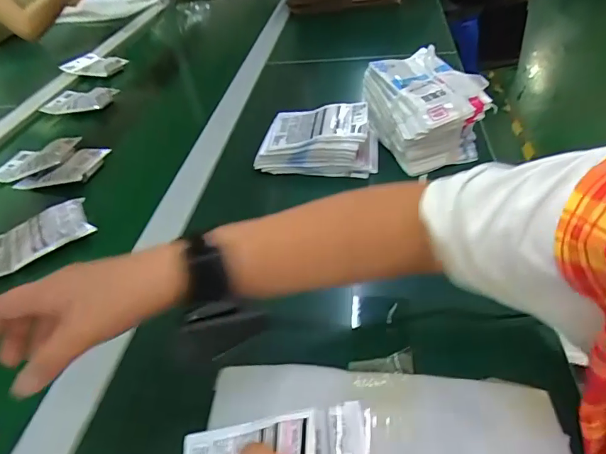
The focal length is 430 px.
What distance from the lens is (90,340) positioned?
0.284 meters

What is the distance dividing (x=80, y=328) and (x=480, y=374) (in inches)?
12.85

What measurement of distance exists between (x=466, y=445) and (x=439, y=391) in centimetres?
4.1

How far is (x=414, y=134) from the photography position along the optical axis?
0.550m

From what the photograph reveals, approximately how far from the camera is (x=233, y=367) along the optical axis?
38.1cm

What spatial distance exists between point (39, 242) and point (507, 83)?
8.592 ft

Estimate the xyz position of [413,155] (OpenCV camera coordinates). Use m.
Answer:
(0.147, -0.095, 0.580)

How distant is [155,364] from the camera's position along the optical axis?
40.0 centimetres

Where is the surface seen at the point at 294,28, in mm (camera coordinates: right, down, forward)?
(-23, -506, 1105)

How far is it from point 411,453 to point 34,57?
1.342m

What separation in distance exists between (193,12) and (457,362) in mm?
1659

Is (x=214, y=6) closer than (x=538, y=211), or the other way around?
(x=538, y=211)

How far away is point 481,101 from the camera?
1.844 ft

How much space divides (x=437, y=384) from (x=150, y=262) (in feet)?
0.808

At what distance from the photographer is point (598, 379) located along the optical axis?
26.2 cm

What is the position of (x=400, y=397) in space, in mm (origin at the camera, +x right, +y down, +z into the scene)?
(80, 139, 355)

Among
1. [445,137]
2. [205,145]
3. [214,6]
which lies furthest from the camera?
[214,6]

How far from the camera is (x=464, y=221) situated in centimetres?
29.6

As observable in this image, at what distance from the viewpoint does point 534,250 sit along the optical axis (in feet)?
0.872

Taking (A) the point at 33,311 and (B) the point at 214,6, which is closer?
(A) the point at 33,311

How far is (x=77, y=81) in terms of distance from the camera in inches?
39.90

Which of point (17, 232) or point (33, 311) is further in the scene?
point (17, 232)

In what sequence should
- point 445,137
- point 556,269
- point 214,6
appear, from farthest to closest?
point 214,6, point 445,137, point 556,269
